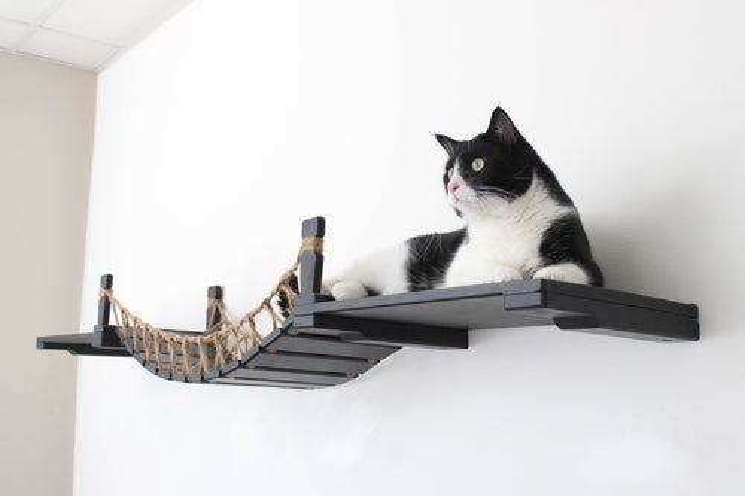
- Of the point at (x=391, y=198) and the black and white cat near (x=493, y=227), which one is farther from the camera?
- the point at (x=391, y=198)
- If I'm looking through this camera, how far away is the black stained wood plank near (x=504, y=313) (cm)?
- ~130.3 centimeters
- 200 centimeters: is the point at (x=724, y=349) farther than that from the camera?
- no
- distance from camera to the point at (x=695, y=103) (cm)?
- ~130.5 centimeters
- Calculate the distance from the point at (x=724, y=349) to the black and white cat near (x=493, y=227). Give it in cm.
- ~29.4 centimeters
